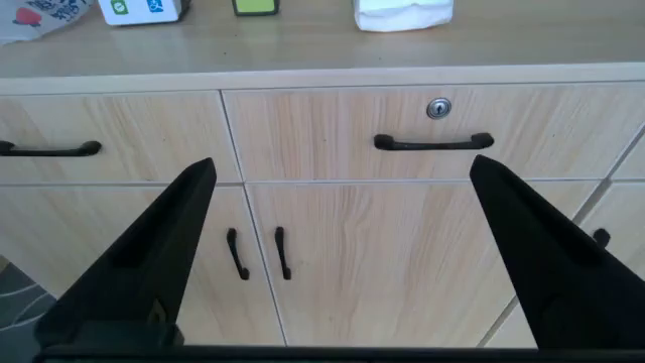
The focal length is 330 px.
In this image, the depth of the round lock at (438,108) is roughly 33 cm.
From the viewpoint of this photo, the black handle at (434,142) is 35 cm away.
Measured from the camera, the surface at (67,92) is 32 cm away.
